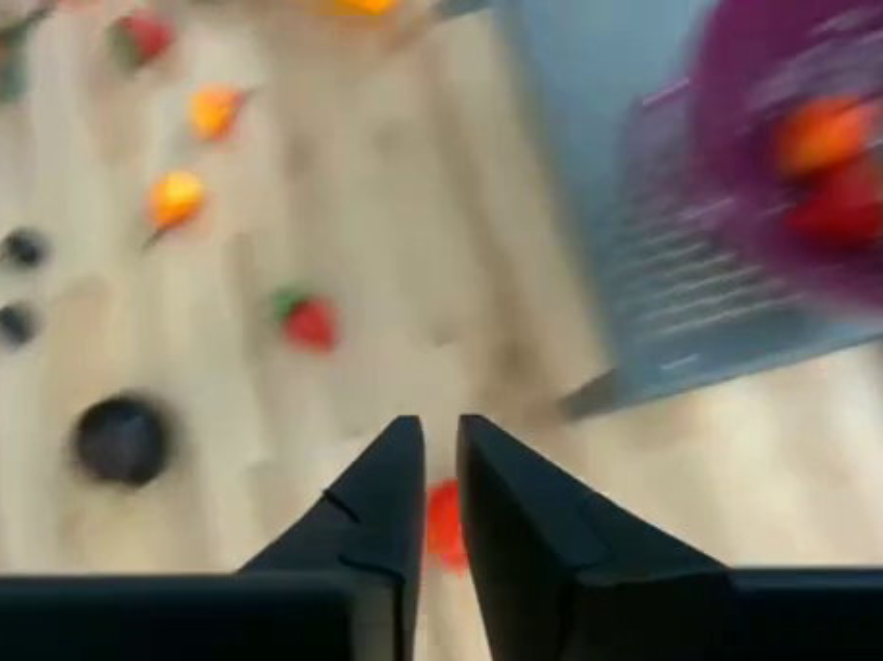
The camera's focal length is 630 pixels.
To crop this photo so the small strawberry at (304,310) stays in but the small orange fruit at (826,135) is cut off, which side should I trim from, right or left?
Right

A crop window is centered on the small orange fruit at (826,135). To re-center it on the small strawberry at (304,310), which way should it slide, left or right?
Left

